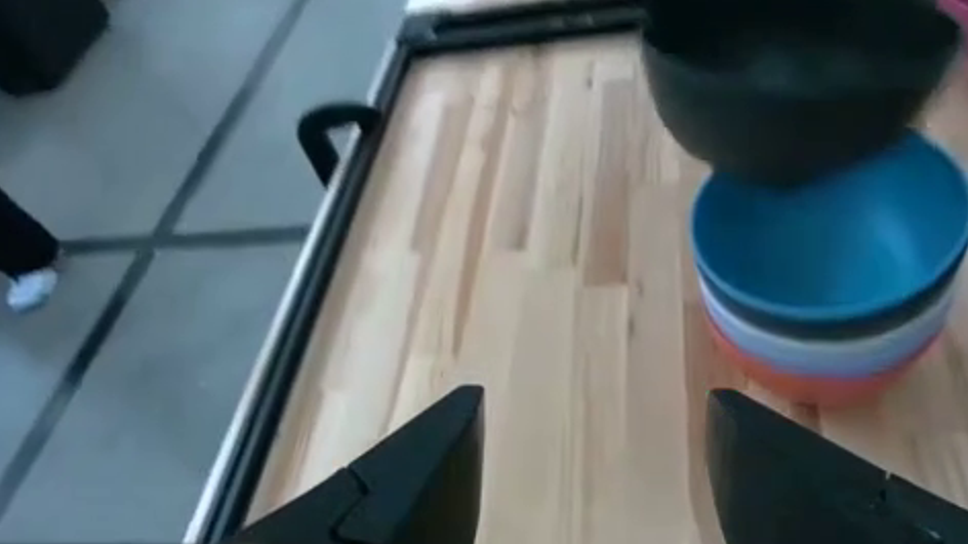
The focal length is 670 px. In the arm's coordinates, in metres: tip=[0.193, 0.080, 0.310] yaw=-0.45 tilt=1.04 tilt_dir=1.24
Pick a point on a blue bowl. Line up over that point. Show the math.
Blue bowl: at (833, 241)
Spot straight below the gripper: below the image
Offset right in the image ≈ 0.129 m
Offset up in the image ≈ 0.250 m
Image right, in the arm's axes = (cos(yaw), sin(yaw)) = (cos(-0.45), sin(-0.45)) = (0.900, -0.435)
Image up, in the arm's axes = (-sin(yaw), cos(yaw)) = (0.435, 0.900)
Move = offset right × image right + offset up × image up = 0.129 × (0.900, -0.435) + 0.250 × (0.435, 0.900) = (0.225, 0.169) m
Target = tip + move = (0.193, 0.080) + (0.225, 0.169) = (0.418, 0.249) m
Distance to move = √(0.225² + 0.169²) = 0.281 m
Already lined up (within 0.02 m)? 0.281 ≥ 0.02, so no
